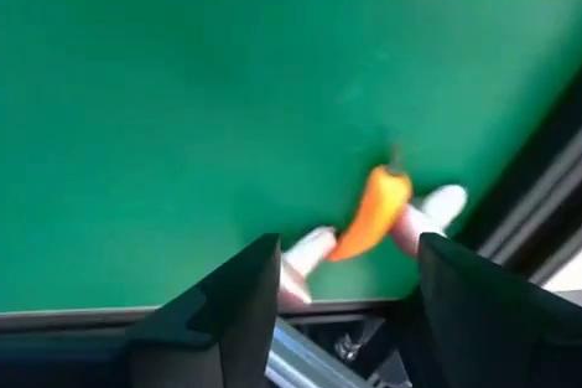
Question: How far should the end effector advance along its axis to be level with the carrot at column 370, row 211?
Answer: 0.045 metres

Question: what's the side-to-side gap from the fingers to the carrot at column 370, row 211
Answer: 0.008 metres right

